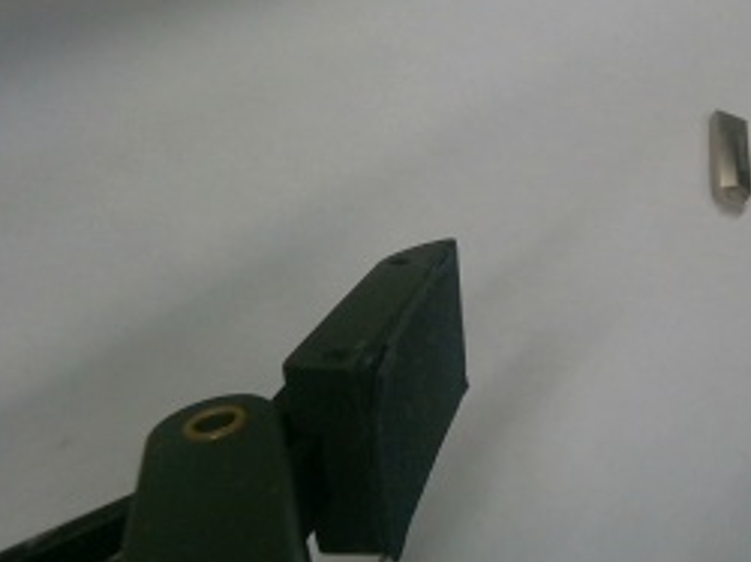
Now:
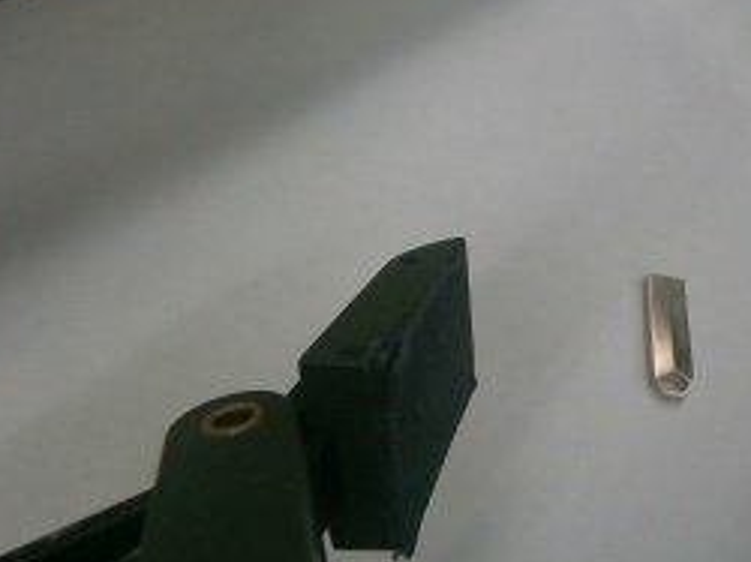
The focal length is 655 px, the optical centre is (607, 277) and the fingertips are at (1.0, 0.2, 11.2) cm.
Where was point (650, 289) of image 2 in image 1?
[715, 126]
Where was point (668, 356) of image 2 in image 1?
[731, 177]
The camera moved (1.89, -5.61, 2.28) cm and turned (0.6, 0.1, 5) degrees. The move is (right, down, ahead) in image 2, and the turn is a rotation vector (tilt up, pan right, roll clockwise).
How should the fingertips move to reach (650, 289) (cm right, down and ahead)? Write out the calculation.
Match in image 1: (715, 126)
Lens distortion: small
Corrected for the turn = (715, 126) rotated by (-0.6, -0.1, -5) degrees = (700, 124)
Parallax in y = 124 − 289 = -165 px
Pixels from centre = 124 − 277 = -153 px
Depth = (focal length × move down − pixels from centre × move ahead) ÷ parallax = (655 × (-5.61) − (-153) × 2.28) ÷ (-165) = (-3674.55 − (-348.84)) ÷ (-165) = -3325.71 ÷ (-165) = 20.2 cm
Right of the camera = (x − centre x) × depth ÷ focal length = (650 − 607) × 20.2 ÷ 655 = 1.3 cm
Down from the camera = (y − centre y) × depth ÷ focal length = (289 − 277) × 20.2 ÷ 655 = 0.4 cm
From the fingertips = (right, down, depth) − fingertips = (1.3, 0.4, 20.2) − (1.0, 0.2, 11.2) = (0.3, 0.2, 9.0) cm
Between the fingers? no
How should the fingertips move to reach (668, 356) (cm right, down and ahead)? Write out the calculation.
Match in image 1: (731, 177)
Lens distortion: small
Corrected for the turn = (731, 177) rotated by (-0.6, -0.1, -5) degrees = (721, 174)
Parallax in y = 174 − 356 = -182 px
Pixels from centre = 174 − 277 = -103 px
Depth = (focal length × move down − pixels from centre × move ahead) ÷ parallax = (655 × (-5.61) − (-103) × 2.28) ÷ (-182) = (-3674.55 − (-234.84)) ÷ (-182) = -3439.71 ÷ (-182) = 18.9 cm
Right of the camera = (x − centre x) × depth ÷ focal length = (668 − 607) × 18.9 ÷ 655 = 1.8 cm
Down from the camera = (y − centre y) × depth ÷ focal length = (356 − 277) × 18.9 ÷ 655 = 2.3 cm
From the fingertips = (right, down, depth) − fingertips = (1.8, 2.3, 18.9) − (1.0, 0.2, 11.2) = (0.8, 2.1, 7.7) cm
Between the fingers? no
